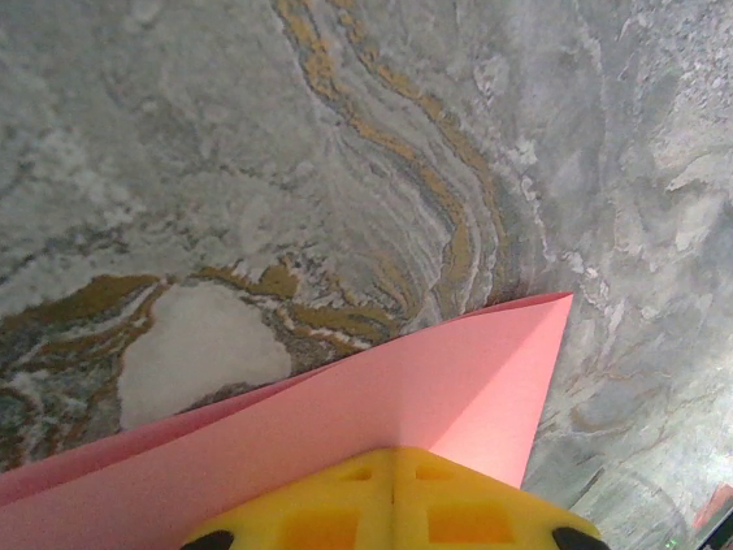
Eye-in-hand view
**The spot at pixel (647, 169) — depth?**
10.8 centimetres

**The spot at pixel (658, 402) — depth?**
17.5 centimetres

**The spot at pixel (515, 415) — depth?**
11.1 centimetres

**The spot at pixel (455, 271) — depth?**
8.3 centimetres

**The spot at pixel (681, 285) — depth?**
14.5 centimetres

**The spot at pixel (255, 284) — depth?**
6.2 centimetres

